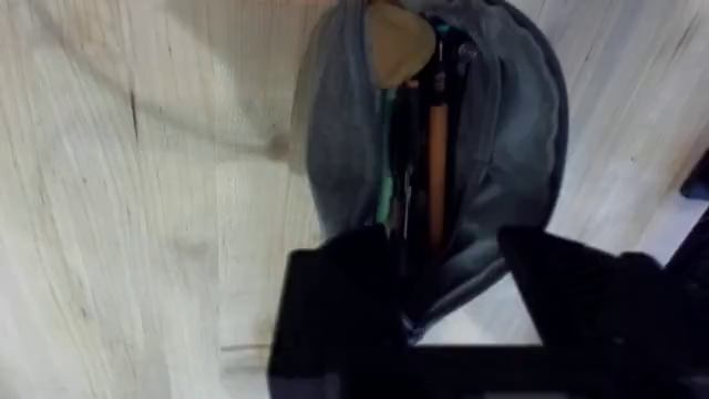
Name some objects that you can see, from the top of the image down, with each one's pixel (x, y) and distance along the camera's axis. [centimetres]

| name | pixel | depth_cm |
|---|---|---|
| beige eraser | [400, 41] | 20.2 |
| orange pen | [439, 111] | 21.7 |

